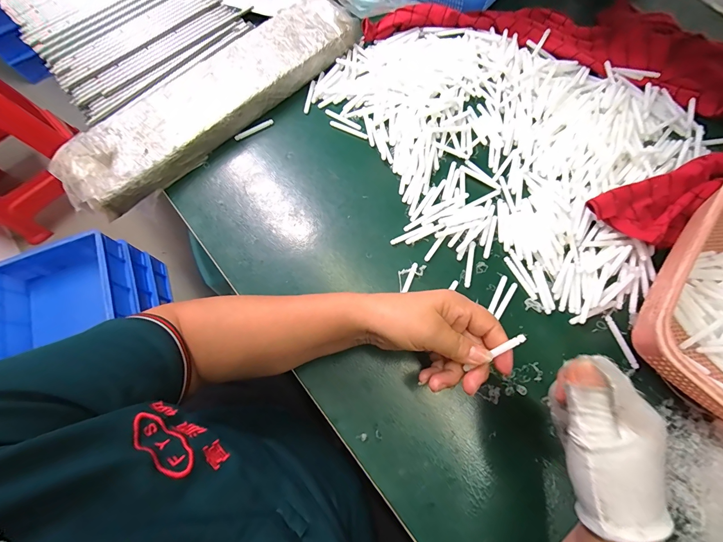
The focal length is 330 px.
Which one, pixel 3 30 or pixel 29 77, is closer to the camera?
pixel 3 30

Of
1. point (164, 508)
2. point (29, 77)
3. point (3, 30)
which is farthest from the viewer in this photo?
point (29, 77)

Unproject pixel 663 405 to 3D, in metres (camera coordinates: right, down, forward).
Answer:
(0.314, 0.140, 0.338)

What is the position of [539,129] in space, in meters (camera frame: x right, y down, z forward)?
(0.244, -0.195, 0.443)

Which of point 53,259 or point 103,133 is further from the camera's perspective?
point 53,259

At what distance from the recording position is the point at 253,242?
0.412 m

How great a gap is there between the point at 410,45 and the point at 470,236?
0.325 metres

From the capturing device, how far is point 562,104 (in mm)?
448

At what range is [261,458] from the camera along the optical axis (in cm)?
26.6

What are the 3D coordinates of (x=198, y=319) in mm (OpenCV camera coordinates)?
(-157, 47, 314)

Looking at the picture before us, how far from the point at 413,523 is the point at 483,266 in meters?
0.278

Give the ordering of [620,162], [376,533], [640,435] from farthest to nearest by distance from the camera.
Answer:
[620,162], [376,533], [640,435]

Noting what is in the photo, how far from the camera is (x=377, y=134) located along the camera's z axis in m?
0.454

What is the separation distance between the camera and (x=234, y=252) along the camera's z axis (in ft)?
1.344

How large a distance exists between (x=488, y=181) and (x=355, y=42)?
0.995 ft

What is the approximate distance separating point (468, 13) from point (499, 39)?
64 mm

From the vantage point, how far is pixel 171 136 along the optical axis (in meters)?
0.417

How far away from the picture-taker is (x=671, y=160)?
0.426 metres

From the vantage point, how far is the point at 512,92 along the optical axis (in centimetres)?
46.6

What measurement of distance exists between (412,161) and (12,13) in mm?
710

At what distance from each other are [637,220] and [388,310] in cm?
32.6

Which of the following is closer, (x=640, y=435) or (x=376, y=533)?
(x=640, y=435)

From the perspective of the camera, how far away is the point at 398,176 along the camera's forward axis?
438 millimetres
